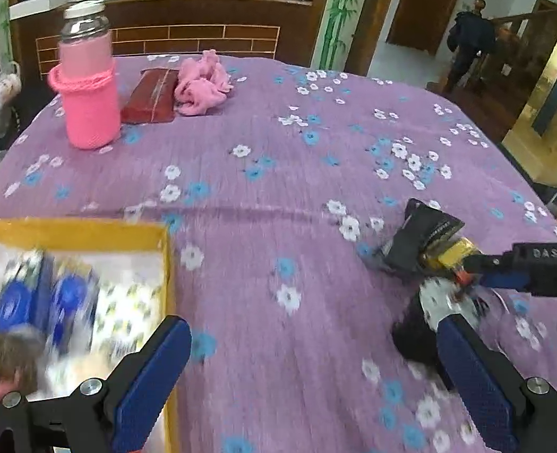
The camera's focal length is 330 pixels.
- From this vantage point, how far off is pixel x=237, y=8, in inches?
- The camera is separated from pixel x=237, y=8 by 37.6 in.
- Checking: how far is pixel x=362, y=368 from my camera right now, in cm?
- From where the picture was taken, pixel x=362, y=368 is about 25.0 cm away.
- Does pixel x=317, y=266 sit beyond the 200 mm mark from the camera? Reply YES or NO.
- YES
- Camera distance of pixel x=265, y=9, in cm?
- In camera coordinates, pixel x=265, y=9 has a depth of 98.4 cm.
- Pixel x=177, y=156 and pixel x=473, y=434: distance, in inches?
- Pixel x=177, y=156 and pixel x=473, y=434 sit about 17.4 in from each other.
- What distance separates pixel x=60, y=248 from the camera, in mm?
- In this image, the depth of pixel x=60, y=248 is roughly 264 mm.
